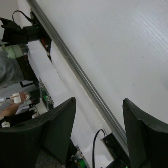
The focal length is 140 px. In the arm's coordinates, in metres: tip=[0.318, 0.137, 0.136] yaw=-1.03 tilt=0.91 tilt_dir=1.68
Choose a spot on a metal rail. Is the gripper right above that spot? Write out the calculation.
Metal rail: at (83, 78)
Where the gripper would land: (160, 69)
Gap right in the image: about -0.245 m
Gap up in the image: about -0.123 m
Image right, in the arm's axes = (cos(yaw), sin(yaw)) = (cos(-1.03), sin(-1.03)) = (0.515, -0.857)
Image up, in the arm's axes = (-sin(yaw), cos(yaw)) = (0.857, 0.515)
Move = gap right * image right + gap up * image up = -0.245 * (0.515, -0.857) + (-0.123) * (0.857, 0.515) = (-0.232, 0.147) m
New position = tip + move = (0.318, 0.137) + (-0.232, 0.147) = (0.086, 0.284) m
Distance to move = sqrt((-0.232)^2 + 0.147^2) = 0.275 m
Lined up (within 0.02 m)? 0.275 >= 0.02, so no
